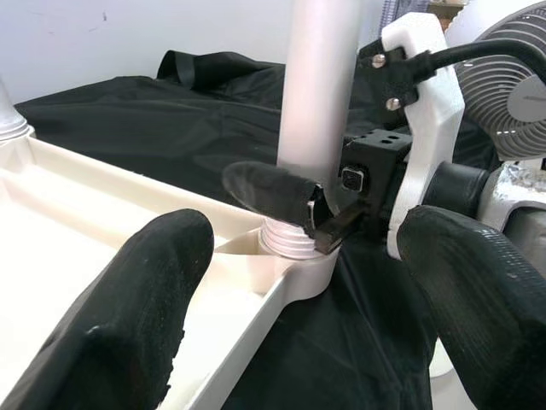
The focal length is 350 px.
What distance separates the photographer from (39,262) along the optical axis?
0.812ft

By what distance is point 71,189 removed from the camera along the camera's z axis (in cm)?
29.8

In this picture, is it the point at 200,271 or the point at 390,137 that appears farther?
the point at 390,137

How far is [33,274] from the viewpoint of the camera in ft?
0.787

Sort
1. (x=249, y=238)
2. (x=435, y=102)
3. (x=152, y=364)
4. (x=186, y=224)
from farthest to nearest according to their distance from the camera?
(x=249, y=238), (x=435, y=102), (x=186, y=224), (x=152, y=364)

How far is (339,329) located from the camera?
0.220 meters

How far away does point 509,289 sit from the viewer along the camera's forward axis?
2.41 inches

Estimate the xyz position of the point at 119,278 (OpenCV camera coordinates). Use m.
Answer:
(-0.028, 0.013, 0.064)

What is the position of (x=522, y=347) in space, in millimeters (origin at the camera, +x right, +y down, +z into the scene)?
(42, 23, 58)

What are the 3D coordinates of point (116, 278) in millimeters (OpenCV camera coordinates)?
(-29, 13, 64)

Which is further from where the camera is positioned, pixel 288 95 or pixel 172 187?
pixel 172 187

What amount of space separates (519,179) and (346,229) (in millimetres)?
78

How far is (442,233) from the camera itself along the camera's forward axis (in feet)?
0.262

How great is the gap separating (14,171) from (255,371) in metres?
0.272

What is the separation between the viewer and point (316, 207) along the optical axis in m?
0.167

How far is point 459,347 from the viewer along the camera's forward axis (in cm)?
7.4

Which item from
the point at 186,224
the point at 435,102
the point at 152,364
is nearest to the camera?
the point at 152,364

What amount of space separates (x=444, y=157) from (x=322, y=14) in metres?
0.087

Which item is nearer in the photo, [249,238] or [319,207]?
[319,207]

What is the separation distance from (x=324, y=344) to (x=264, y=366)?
3.9 cm

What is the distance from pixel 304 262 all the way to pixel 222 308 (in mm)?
60

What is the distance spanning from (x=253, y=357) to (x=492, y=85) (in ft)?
1.238

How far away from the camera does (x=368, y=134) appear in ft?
0.615
